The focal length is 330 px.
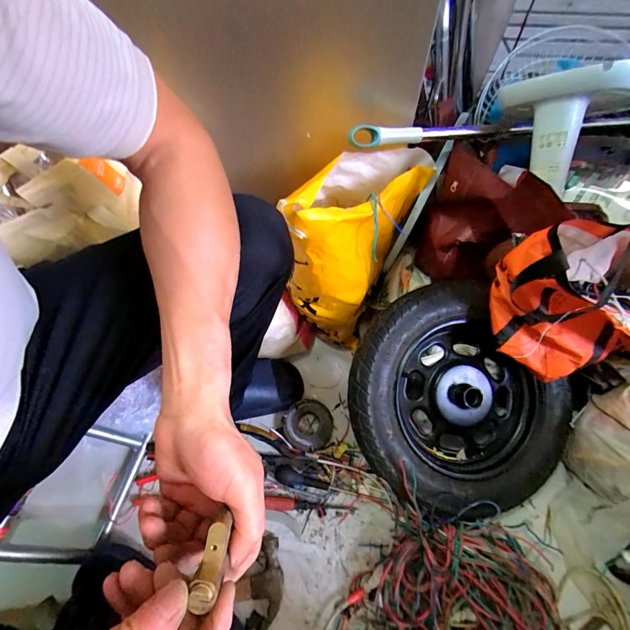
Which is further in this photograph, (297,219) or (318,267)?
(318,267)

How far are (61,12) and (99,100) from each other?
0.146 ft

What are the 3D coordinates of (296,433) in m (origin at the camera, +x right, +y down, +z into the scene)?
(-0.037, 0.234, 0.652)

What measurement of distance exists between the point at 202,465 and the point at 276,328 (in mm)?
436

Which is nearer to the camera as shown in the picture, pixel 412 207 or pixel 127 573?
pixel 127 573

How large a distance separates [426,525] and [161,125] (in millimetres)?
617

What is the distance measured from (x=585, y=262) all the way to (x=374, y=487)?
50.0 centimetres

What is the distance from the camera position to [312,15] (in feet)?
1.24

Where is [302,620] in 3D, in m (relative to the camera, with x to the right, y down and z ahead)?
(-0.019, 0.487, 0.526)

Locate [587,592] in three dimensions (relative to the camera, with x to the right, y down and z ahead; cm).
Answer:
(43.3, 44.2, 52.6)

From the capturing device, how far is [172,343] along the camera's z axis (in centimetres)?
26.7

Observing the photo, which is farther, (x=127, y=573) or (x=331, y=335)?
(x=331, y=335)

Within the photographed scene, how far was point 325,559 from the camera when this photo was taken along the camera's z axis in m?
0.57

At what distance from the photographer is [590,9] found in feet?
2.26

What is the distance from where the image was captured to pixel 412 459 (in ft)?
1.76

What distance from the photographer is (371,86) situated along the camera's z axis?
51.6 cm

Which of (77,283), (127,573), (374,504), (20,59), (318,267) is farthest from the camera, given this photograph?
(374,504)

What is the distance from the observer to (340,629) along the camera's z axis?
52.0cm

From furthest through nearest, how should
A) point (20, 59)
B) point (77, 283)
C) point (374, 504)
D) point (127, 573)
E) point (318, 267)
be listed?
point (374, 504) → point (318, 267) → point (77, 283) → point (127, 573) → point (20, 59)

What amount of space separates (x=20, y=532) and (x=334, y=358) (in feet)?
2.19

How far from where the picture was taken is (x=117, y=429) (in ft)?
2.04

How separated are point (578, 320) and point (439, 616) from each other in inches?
18.95

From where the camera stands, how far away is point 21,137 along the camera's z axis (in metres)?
0.21
